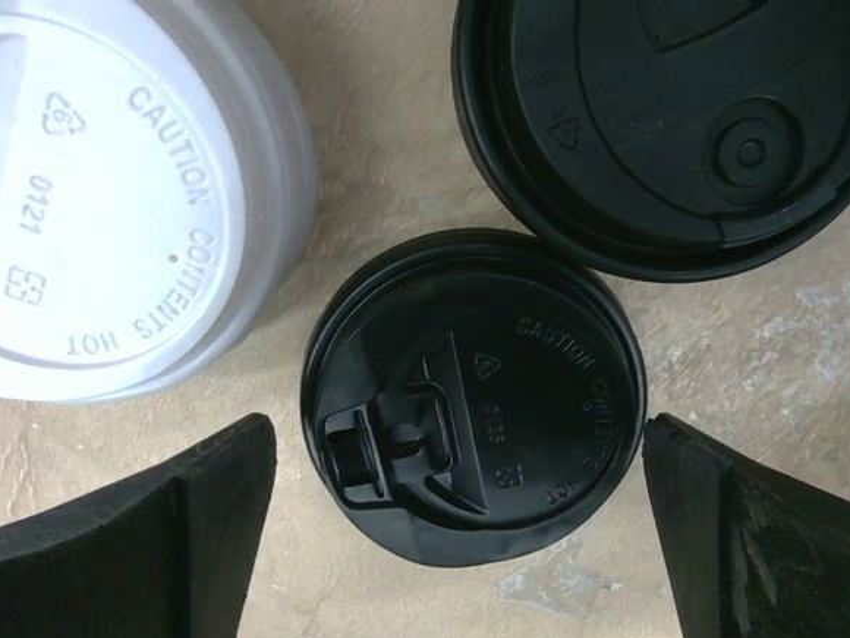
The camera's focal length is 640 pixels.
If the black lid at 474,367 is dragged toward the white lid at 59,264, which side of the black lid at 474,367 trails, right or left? right
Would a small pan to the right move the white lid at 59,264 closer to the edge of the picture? yes
